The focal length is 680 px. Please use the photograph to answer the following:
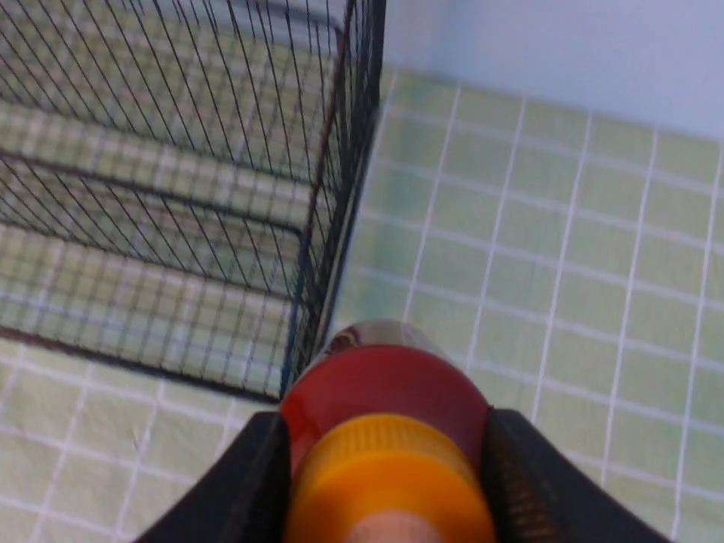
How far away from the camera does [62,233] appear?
0.50m

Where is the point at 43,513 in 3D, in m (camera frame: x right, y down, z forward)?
(-0.208, 0.158, 0.445)

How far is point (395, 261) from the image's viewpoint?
49.4cm

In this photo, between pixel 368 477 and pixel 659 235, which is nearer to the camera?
pixel 368 477

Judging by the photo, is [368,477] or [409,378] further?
[409,378]

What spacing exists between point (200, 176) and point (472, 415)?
431mm

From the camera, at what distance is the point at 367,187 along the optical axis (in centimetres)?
51.1

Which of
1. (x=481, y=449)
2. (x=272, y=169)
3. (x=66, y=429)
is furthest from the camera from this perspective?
(x=272, y=169)

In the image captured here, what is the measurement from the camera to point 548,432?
458mm

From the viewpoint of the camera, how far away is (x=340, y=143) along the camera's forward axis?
1.352 ft

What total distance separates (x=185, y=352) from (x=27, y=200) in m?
0.17

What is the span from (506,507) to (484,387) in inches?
14.90

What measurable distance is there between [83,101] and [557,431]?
423 millimetres

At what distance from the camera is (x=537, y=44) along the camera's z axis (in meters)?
0.46

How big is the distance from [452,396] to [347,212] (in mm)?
392

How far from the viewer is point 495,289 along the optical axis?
0.49 m

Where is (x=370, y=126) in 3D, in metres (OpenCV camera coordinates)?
(0.007, -0.109, 0.515)

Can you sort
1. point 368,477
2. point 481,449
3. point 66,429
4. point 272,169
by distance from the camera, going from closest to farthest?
point 368,477
point 481,449
point 66,429
point 272,169

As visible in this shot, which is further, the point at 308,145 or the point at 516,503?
the point at 308,145

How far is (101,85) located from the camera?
0.54m

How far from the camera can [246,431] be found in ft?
0.35

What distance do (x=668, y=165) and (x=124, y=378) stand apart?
42.3 cm

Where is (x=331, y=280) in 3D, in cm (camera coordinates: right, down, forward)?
(-2.2, 0.6, 48.8)
